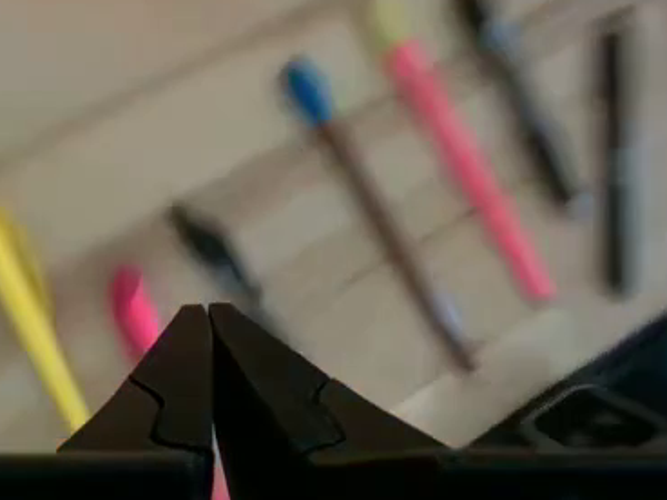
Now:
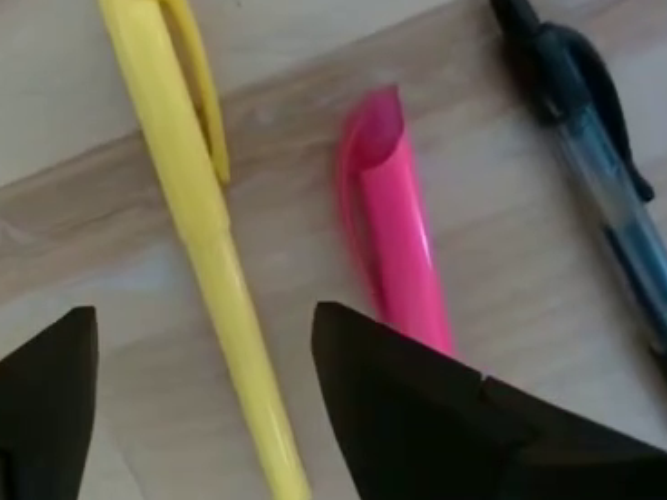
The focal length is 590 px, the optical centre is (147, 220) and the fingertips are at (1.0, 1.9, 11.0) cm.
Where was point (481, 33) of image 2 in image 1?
[170, 227]
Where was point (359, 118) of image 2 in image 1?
[118, 279]
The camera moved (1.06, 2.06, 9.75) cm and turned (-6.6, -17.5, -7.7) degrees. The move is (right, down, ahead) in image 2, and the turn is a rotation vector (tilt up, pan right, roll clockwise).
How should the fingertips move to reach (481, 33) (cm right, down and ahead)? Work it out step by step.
Same point in image 1: (170, 227)
Lens distortion: small
With the camera's turn undone = (170, 227) rotated by (6.6, 17.5, 7.7) degrees = (362, 173)
Shift in y = 173 - 33 = 140 px
Pixels from centre = 173 - 220 = -47 px
Depth = (focal length × move down - pixels from centre × move ahead) / shift = (590 × 2.06 - (-47) × 9.75) / 140 = (1215.4 - (-458.25)) / 140 = 1673.65 / 140 = 12.0 cm
Right of the camera = (x - centre x) × depth / focal length = (481 - 147) × 12.0 / 590 = 6.8 cm
Down from the camera = (y - centre y) × depth / focal length = (33 - 220) × 12.0 / 590 = -3.8 cm
From the fingertips = (right, down, depth) - fingertips = (6.8, -3.8, 12.0) - (1.0, 1.9, 11.0) = (5.8, -5.7, 1.0) cm
Would closing now pinch that exact spot? no
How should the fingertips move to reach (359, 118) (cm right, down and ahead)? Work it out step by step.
Same point in image 1: (118, 279)
Lens distortion: small
With the camera's turn undone = (118, 279) rotated by (6.6, 17.5, 7.7) degrees = (298, 219)
Shift in y = 219 - 118 = 101 px
Pixels from centre = 219 - 220 = -1 px
Depth = (focal length × move down - pixels from centre × move ahead) / shift = (590 × 2.06 - (-1) × 9.75) / 101 = (1215.4 - (-9.75)) / 101 = 1225.15 / 101 = 12.1 cm
Right of the camera = (x - centre x) × depth / focal length = (359 - 147) × 12.1 / 590 = 4.3 cm
Down from the camera = (y - centre y) × depth / focal length = (118 - 220) × 12.1 / 590 = -2.1 cm
From the fingertips = (right, down, depth) - fingertips = (4.3, -2.1, 12.1) - (1.0, 1.9, 11.0) = (3.3, -4.0, 1.1) cm
Would closing now pinch that exact spot? no
